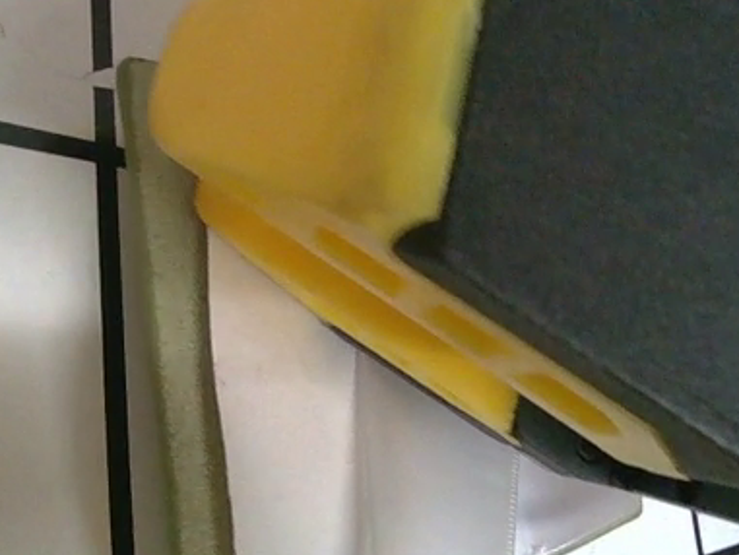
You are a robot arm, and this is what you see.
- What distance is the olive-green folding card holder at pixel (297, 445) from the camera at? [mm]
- About 143 mm.
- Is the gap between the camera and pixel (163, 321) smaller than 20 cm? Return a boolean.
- True
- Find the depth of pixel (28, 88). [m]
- About 0.131 m.
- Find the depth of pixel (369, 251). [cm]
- About 6.4 cm.
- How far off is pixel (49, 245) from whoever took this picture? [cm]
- About 12.6 cm.
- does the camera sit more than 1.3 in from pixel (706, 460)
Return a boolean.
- True
